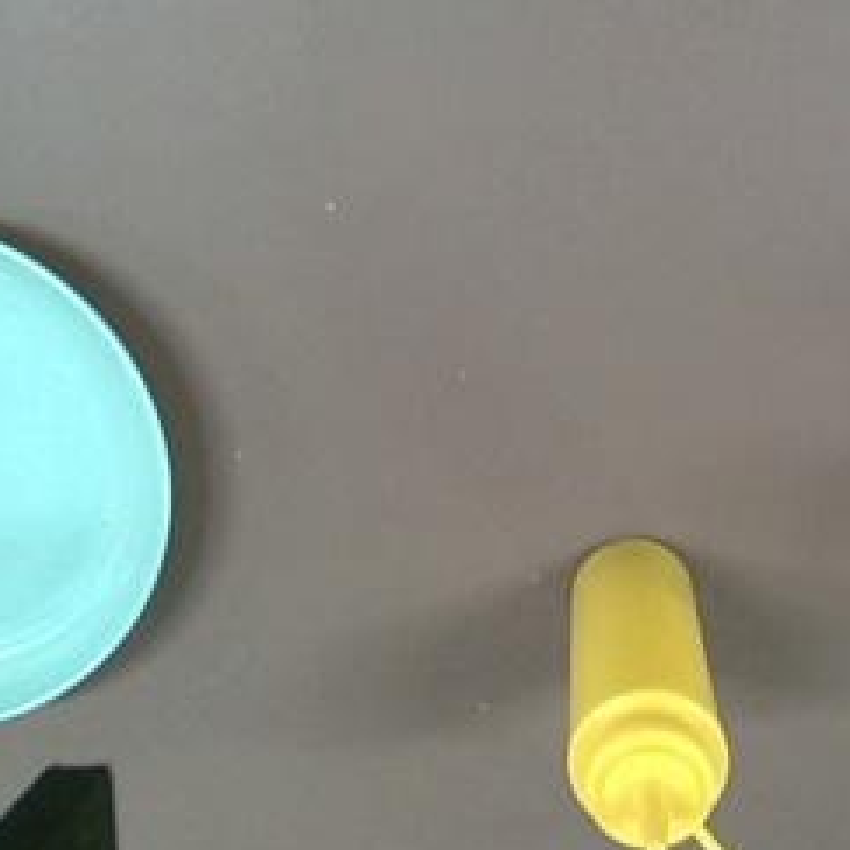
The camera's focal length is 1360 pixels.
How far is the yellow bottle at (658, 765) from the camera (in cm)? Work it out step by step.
Physical size ≈ 4.6 cm
Endpoints: (578, 797), (725, 740)
Size in pixels = √((725 − 578)² + (797 − 740)²) = 158 px
Distance from the camera = focal length × physical size / size in pixels = 1360 × 4.6 / 158 = 39.6 cm
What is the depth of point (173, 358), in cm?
51.0
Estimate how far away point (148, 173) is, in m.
0.496
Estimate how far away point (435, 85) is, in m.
0.492
